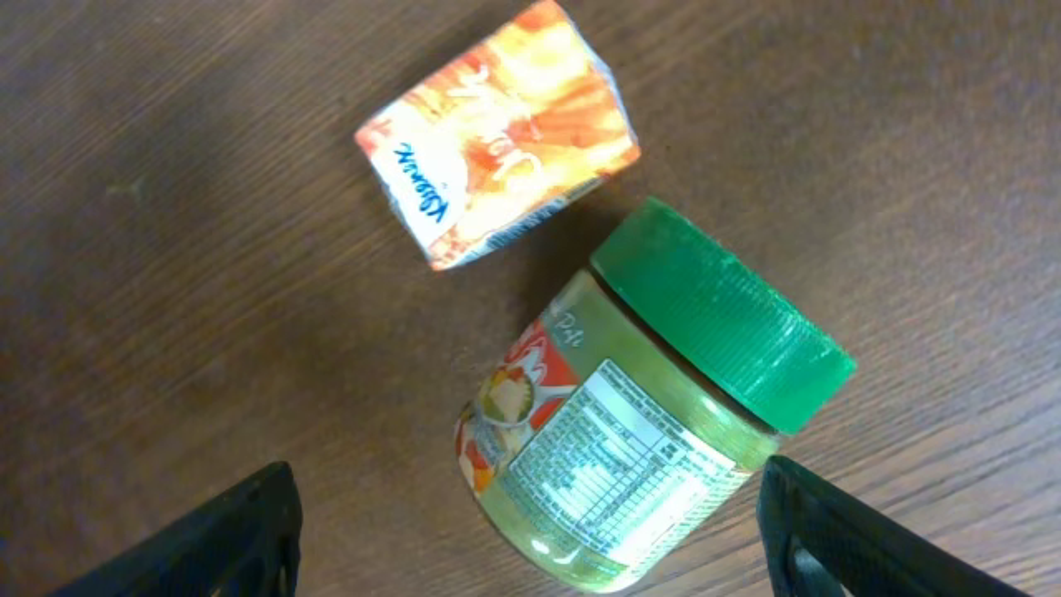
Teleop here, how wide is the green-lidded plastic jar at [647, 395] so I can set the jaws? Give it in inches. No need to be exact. 3in
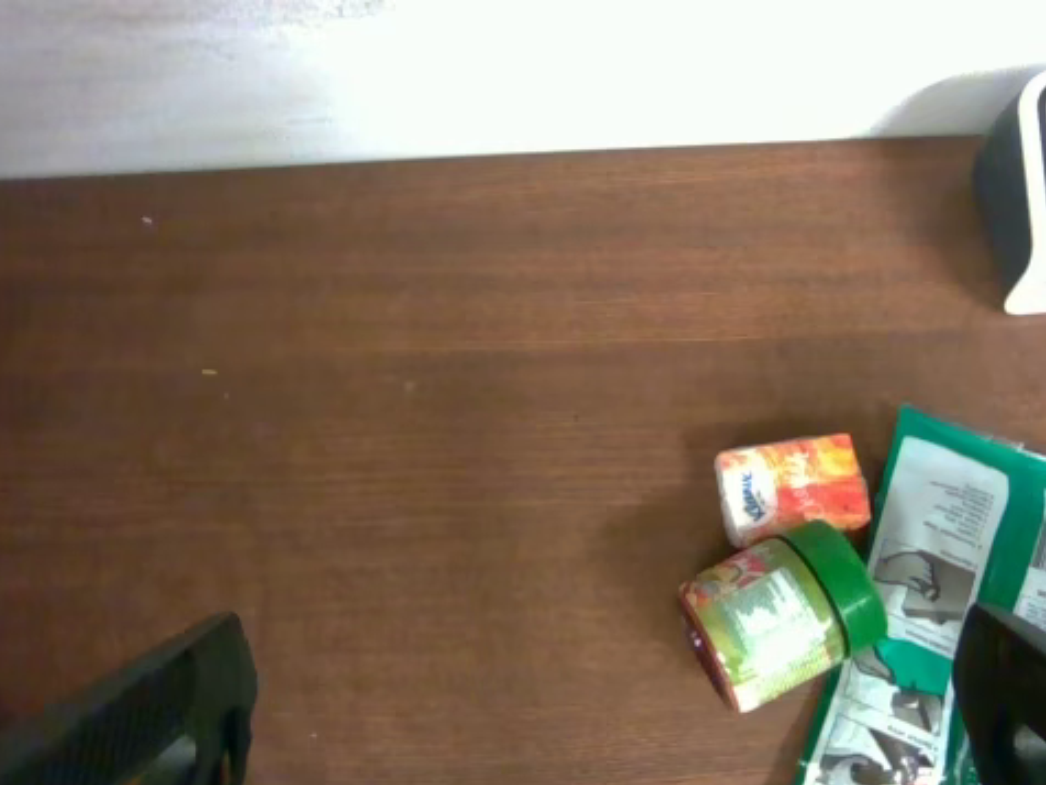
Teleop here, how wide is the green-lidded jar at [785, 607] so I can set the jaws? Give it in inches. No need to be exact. 3in
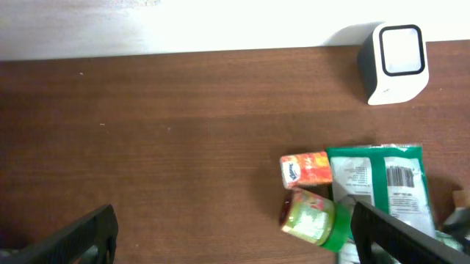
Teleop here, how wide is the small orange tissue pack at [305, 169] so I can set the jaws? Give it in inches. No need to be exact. 2in
